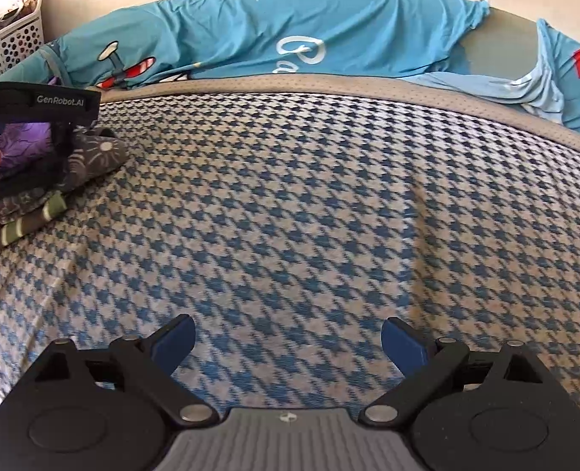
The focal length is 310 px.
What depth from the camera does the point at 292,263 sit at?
261 mm

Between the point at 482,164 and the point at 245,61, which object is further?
the point at 245,61

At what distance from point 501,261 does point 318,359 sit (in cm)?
18.7

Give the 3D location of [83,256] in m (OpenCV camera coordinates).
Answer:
(-0.211, 0.020, 0.272)

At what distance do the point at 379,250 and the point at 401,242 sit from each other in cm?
2.2

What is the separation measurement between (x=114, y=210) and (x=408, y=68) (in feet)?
1.457

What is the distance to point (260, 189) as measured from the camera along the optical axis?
318mm

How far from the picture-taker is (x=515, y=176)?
29.8 centimetres

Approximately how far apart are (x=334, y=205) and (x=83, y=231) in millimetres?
266

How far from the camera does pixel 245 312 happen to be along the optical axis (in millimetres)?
232

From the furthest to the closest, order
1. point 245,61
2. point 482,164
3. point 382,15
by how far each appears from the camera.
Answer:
point 245,61, point 382,15, point 482,164

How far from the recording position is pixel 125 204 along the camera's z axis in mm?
323

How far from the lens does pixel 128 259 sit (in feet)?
0.893

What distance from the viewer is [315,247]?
0.269m

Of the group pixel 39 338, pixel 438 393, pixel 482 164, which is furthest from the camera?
pixel 482 164

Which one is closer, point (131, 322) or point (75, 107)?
point (75, 107)

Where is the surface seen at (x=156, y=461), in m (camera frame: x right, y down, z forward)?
(-0.023, 0.038, 0.040)

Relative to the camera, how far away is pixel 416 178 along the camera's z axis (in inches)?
12.11

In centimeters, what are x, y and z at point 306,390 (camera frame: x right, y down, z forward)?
(1.1, 10.2, 18.9)

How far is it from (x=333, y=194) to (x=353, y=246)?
0.063m

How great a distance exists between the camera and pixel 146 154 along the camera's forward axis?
0.378 m

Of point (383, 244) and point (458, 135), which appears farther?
point (458, 135)

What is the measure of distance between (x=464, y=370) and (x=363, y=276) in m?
0.173
